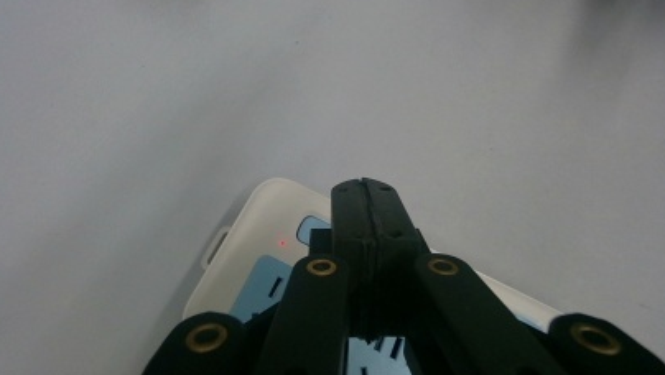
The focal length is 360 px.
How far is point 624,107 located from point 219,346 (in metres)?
0.274

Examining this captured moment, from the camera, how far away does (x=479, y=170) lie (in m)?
0.194

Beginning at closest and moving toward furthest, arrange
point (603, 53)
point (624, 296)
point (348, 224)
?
1. point (348, 224)
2. point (624, 296)
3. point (603, 53)

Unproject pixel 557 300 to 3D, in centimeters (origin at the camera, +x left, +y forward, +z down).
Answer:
(-11.0, 17.5, 5.5)

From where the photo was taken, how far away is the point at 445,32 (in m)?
0.226

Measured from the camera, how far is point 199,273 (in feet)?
0.518

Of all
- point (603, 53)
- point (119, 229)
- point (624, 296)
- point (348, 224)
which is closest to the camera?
point (348, 224)

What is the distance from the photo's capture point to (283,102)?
193 millimetres

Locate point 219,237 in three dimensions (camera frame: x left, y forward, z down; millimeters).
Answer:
(51, 162, 23)

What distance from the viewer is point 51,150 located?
167 millimetres

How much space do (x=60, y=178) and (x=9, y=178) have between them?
0.071ft

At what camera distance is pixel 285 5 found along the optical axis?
0.216m

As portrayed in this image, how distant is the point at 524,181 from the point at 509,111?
45 mm

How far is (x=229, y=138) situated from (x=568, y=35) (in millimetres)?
232

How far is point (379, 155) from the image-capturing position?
18.9 cm

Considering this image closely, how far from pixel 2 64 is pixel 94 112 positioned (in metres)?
0.055

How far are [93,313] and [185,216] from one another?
54mm

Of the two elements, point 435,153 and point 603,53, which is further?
point 603,53

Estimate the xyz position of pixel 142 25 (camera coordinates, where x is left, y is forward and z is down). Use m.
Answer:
(0.107, 0.198, -0.091)

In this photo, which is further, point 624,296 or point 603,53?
point 603,53

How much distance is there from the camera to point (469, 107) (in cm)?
20.8

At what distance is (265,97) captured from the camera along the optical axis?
192 mm

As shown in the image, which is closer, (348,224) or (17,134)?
(348,224)
